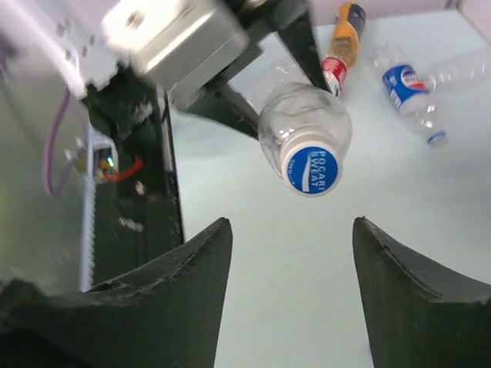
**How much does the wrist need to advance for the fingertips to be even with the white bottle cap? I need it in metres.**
about 0.024 m

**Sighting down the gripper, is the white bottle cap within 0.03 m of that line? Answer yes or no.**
yes

